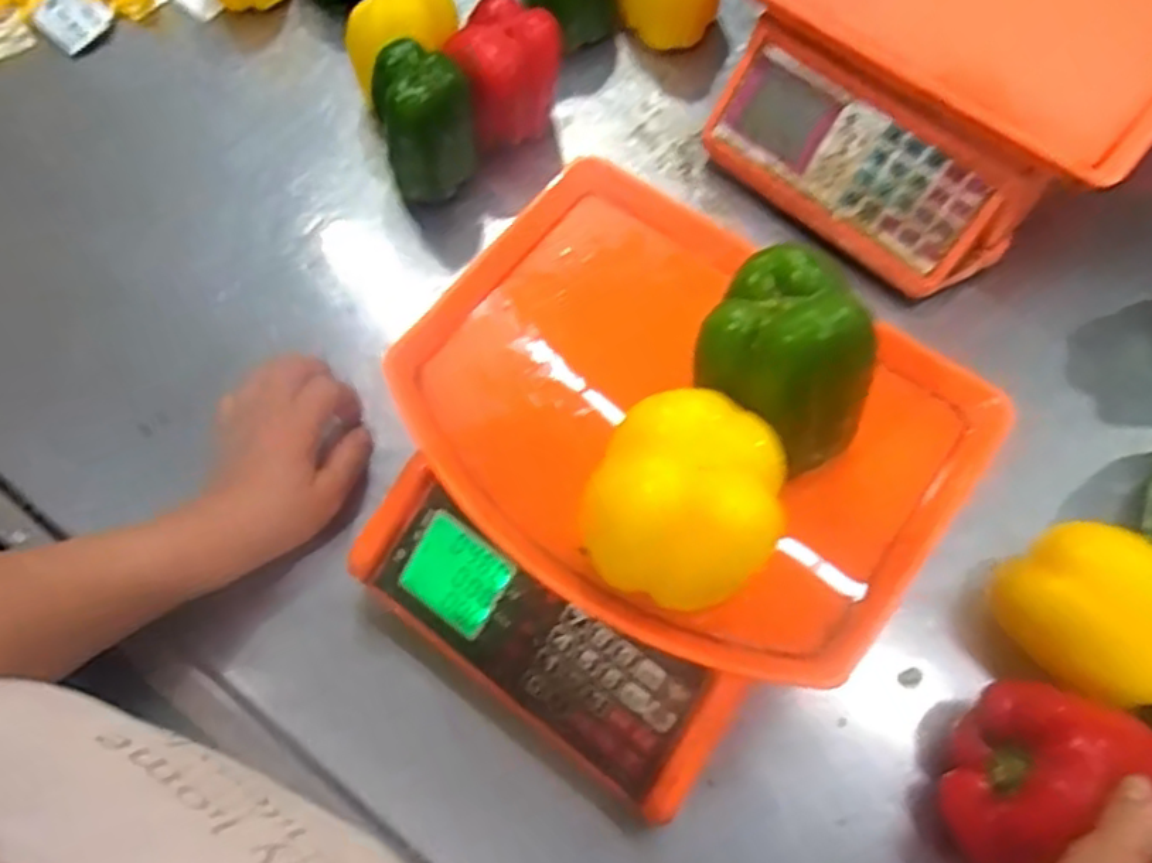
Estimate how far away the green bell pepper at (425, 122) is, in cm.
64.1
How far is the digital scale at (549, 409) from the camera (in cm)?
50.6
